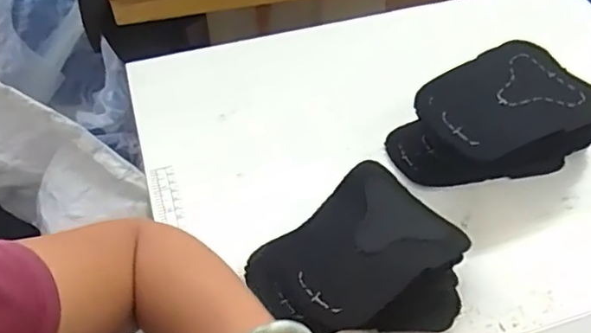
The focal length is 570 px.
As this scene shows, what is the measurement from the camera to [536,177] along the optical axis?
509mm

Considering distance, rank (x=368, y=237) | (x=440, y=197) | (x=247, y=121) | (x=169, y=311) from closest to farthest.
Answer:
(x=169, y=311)
(x=368, y=237)
(x=440, y=197)
(x=247, y=121)

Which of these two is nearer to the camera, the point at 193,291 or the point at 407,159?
the point at 193,291

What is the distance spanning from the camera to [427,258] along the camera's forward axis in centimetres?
40.3

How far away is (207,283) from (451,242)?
7.44 inches

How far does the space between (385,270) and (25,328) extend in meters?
0.235

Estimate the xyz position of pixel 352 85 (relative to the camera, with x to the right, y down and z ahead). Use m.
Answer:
(0.056, -0.080, 0.564)

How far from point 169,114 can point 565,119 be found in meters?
0.354

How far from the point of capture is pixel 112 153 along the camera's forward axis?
2.277ft

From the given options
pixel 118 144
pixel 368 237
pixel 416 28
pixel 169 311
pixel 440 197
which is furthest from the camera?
pixel 118 144

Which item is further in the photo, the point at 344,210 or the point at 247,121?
the point at 247,121

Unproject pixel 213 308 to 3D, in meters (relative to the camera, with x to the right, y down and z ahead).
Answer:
(-0.047, 0.081, 0.318)

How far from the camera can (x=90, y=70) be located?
44.31 inches

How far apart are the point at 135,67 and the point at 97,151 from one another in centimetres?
15.3

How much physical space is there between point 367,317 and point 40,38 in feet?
3.123

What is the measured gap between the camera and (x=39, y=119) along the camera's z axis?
0.705 m

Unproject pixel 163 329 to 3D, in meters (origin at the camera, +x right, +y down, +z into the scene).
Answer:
(-0.078, 0.097, 0.328)

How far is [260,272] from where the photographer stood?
1.392ft

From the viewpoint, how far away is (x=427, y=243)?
0.413 m

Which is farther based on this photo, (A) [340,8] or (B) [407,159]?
(A) [340,8]

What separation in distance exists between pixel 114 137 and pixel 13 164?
13.4cm

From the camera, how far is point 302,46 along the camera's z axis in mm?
583

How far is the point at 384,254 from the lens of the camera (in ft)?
1.334
